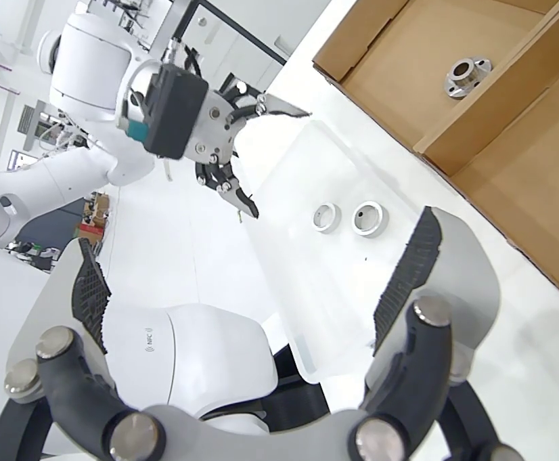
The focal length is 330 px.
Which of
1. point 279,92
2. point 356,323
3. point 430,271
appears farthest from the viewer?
point 279,92

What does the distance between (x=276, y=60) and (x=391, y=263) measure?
0.852 metres

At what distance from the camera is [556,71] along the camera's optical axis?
1.055ft

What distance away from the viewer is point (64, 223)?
3780 mm

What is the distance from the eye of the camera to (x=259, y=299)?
174.8 centimetres

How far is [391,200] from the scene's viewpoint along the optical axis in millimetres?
445

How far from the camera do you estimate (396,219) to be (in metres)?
0.430

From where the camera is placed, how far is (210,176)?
0.350 meters

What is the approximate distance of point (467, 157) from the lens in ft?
1.213

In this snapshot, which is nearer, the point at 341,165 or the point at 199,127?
the point at 199,127

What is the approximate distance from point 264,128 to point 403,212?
44.6cm

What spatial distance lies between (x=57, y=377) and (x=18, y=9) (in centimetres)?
671.6

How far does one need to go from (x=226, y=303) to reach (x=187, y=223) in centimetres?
107.8

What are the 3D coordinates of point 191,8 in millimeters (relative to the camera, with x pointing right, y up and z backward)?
(-235, 577, -799)

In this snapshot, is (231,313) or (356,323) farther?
(231,313)

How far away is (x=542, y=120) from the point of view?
329 millimetres

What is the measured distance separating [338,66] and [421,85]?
170 millimetres

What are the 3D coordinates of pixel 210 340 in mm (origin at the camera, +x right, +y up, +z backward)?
(-117, -179, -521)

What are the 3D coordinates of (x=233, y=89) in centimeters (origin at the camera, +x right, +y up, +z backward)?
(-5.1, 14.3, -32.0)

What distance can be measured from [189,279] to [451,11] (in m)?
2.323

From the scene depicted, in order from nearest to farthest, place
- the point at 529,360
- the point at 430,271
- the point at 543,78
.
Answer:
the point at 430,271
the point at 529,360
the point at 543,78

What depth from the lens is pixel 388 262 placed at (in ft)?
1.376

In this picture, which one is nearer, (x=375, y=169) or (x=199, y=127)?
(x=199, y=127)
